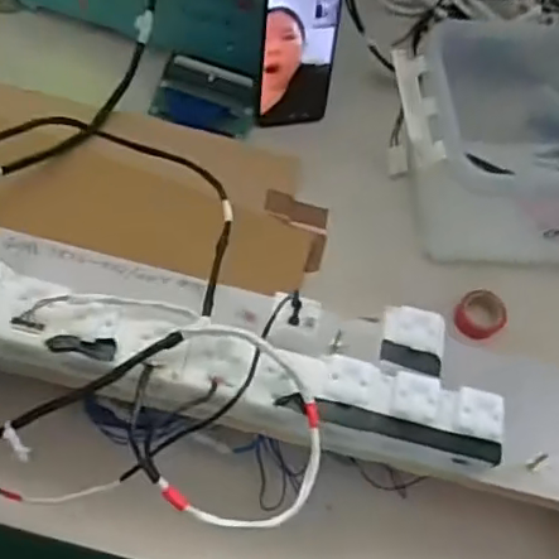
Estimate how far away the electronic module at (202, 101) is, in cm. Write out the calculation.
Edges: (156, 86), (254, 119)
Physical span ≈ 10.9 cm
Span in pixels = √((254 − 156)² + (119 − 86)²) = 103 px
Focal length ≈ 720 px
Distance = focal length × physical span / span in pixels = 720 × 10.9 / 103 = 76.2 cm
